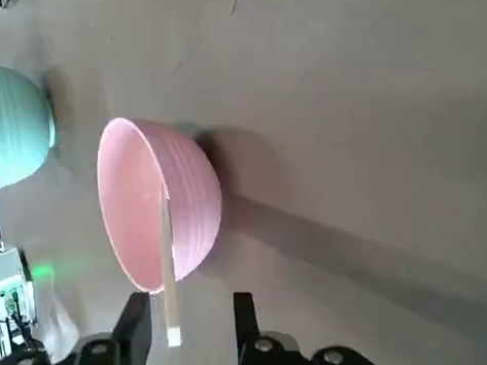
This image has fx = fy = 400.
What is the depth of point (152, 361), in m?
0.445
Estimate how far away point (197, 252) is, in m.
0.245
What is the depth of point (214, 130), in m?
0.274
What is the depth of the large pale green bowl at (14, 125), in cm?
58.9
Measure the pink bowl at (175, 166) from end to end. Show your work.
Actual span: about 10.7 cm
Endpoints: (159, 124), (159, 290)
Span in the image = 290 - 124 = 166 px
